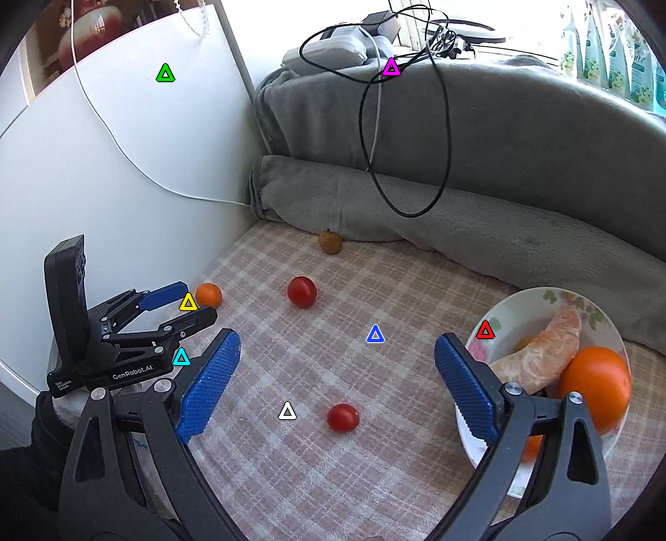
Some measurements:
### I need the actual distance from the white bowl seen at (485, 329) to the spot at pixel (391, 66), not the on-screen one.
Best guess: 0.253m.

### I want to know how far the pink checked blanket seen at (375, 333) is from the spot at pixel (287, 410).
I'd say 0.109m.

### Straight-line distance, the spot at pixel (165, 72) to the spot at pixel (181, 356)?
Roughly 0.385m in a straight line.

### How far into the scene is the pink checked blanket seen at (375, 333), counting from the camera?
Around 0.233m.

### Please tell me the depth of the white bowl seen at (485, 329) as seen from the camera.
0.174m from the camera.

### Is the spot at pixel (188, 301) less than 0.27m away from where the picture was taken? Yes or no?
No

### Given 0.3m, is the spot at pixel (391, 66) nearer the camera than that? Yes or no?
Yes

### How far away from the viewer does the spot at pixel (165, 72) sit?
The camera is 0.220m from the spot at pixel (165, 72).

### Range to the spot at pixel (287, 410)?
The depth is 0.197m.

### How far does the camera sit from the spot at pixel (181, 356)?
Somewhere near 0.263m.

